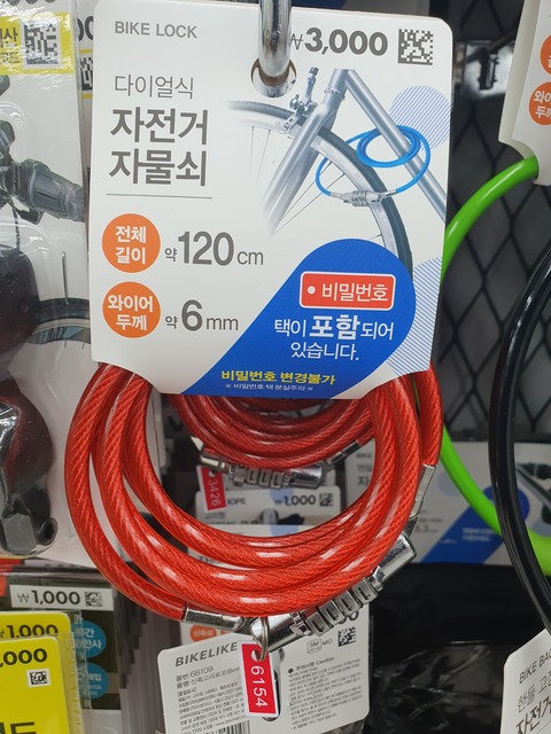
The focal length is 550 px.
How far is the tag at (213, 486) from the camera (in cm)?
25.3
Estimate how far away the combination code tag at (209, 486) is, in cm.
25.3
